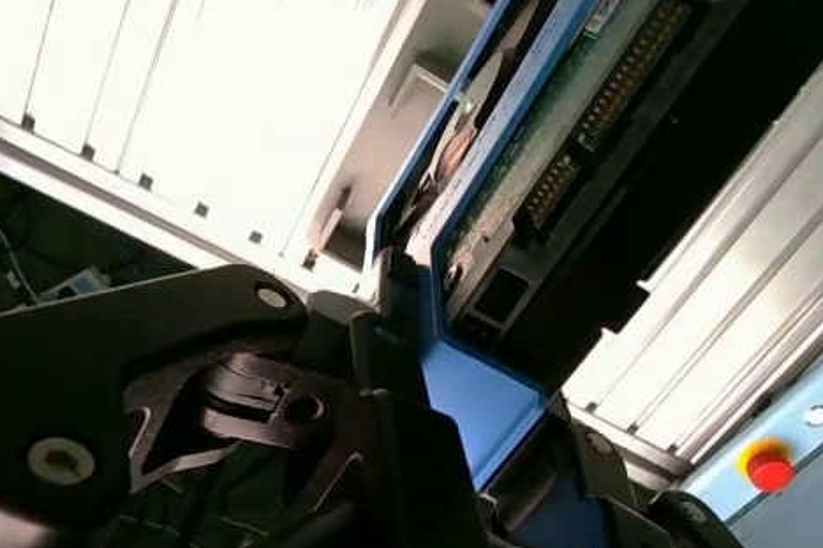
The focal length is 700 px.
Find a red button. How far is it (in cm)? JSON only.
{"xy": [767, 469], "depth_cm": 49.3}
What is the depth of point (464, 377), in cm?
13.1
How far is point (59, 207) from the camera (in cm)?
132.6
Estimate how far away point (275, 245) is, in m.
0.48
